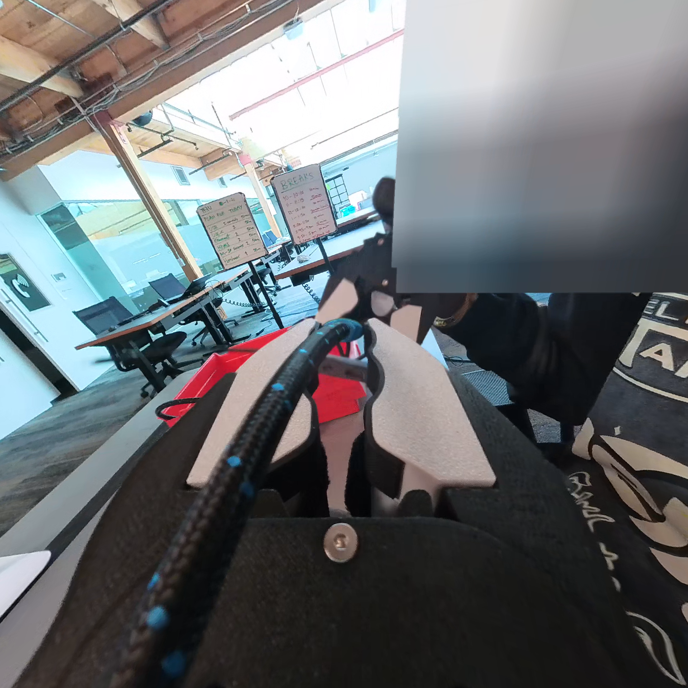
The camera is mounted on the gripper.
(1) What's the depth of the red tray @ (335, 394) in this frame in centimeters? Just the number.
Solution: 42
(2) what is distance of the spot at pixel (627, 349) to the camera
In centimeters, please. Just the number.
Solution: 22
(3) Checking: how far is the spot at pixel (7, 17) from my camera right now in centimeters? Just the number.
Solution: 263
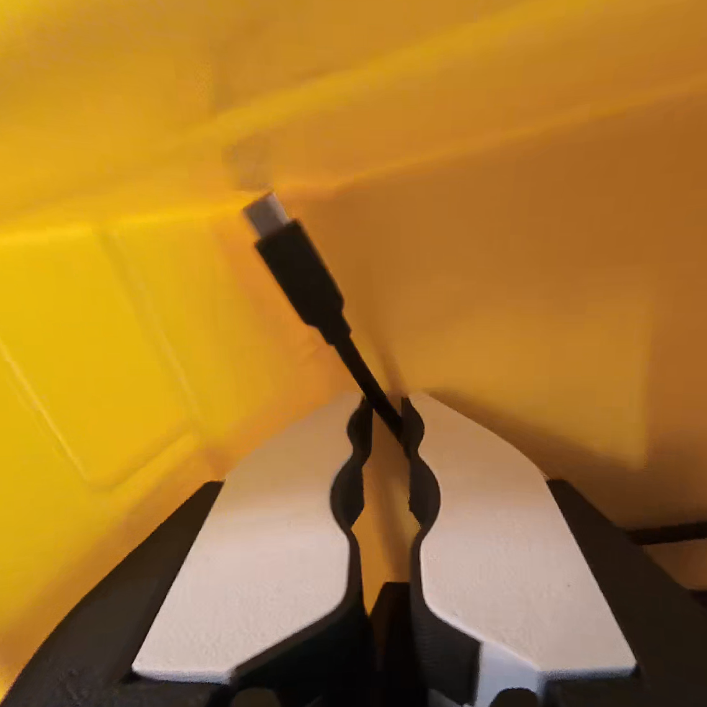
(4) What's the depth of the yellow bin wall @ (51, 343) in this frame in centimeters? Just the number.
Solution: 8
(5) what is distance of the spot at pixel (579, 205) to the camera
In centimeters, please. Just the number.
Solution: 11
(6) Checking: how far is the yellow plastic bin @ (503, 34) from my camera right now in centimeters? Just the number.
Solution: 6
